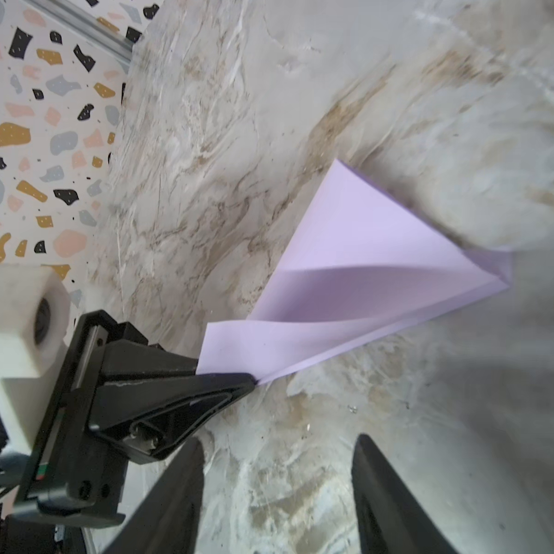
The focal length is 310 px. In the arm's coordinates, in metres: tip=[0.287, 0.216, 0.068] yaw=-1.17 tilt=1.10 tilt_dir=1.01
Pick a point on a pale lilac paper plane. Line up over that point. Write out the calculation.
Pale lilac paper plane: at (369, 273)
Going straight down, the gripper lands at: (370, 436)
Gap right in the image ≈ 0.009 m
Gap up in the image ≈ 0.063 m
Image right, in the arm's axes = (cos(yaw), sin(yaw)) = (cos(-1.17), sin(-1.17)) = (0.390, -0.921)
Image up, in the arm's axes = (-sin(yaw), cos(yaw)) = (0.921, 0.390)
Move = gap right × image right + gap up × image up = 0.009 × (0.390, -0.921) + 0.063 × (0.921, 0.390) = (0.062, 0.016) m
New position = tip + move = (0.287, 0.216) + (0.062, 0.016) = (0.349, 0.232) m
Length of the move = √(0.062² + 0.016²) = 0.064 m
Lined up before moving (within 0.02 m)? 0.064 ≥ 0.02, so no
